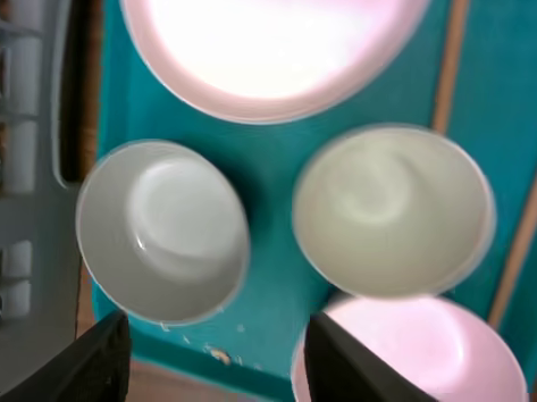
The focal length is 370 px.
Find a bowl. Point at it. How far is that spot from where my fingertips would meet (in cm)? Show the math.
Where the fingertips would meet: pixel (215, 331), depth ≈ 9.5 cm
Bowl: pixel (164, 233), depth ≈ 27.7 cm
Ahead = object depth - fingertip depth = 27.7 - 9.5 = 18.2 cm
Right of the fingertips ≈ -3.9 cm
Down from the fingertips ≈ -0.7 cm
Distance = sqrt(ahead^2 + right^2 + down^2) = sqrt(18.2^2 + (-3.9)^2 + (-0.7)^2) = 18.6 cm
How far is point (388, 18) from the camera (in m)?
0.205
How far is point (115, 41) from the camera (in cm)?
25.8
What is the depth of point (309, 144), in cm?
24.0
